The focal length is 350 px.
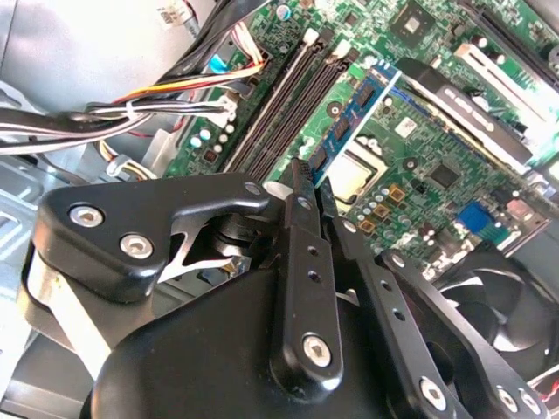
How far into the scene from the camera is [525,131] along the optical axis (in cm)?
24.7

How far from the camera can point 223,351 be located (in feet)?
0.217

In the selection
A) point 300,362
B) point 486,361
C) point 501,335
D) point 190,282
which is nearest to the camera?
point 300,362

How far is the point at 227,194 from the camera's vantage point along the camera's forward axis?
0.110m

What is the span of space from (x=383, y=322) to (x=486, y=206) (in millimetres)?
246

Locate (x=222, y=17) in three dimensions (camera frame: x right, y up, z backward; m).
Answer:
(-0.027, 0.092, -0.167)

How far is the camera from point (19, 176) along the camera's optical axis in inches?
10.37

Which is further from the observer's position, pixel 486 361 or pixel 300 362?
pixel 486 361

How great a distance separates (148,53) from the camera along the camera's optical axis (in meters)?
0.248

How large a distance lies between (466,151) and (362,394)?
0.247 m

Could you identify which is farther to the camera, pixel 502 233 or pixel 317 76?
pixel 502 233

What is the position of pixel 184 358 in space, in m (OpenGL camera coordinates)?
(-0.017, -0.027, -0.062)

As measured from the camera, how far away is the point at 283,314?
7.4 centimetres

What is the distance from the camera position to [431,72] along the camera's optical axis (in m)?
0.174

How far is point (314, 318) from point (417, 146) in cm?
22.4

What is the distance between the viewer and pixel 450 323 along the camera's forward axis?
101mm

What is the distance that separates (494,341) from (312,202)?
15.9 cm

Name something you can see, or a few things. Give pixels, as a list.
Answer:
- ram (355, 118)
